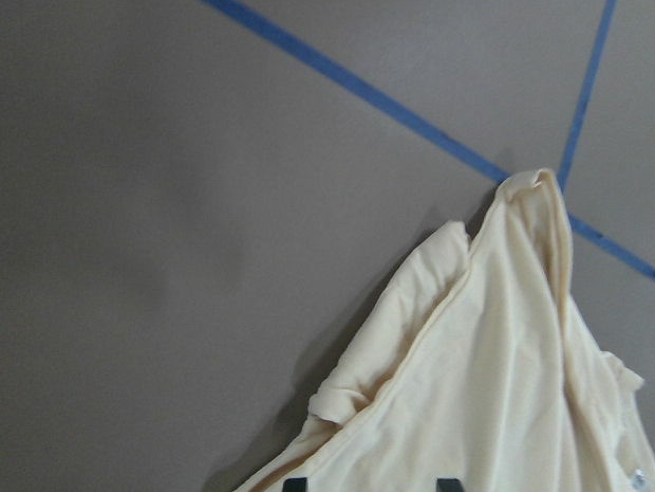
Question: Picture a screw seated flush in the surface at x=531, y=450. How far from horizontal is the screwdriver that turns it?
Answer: 73°.

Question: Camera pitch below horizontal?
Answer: 65°.

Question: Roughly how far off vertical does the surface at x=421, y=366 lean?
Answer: 85°.

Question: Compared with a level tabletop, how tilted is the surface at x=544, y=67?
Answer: 0°.

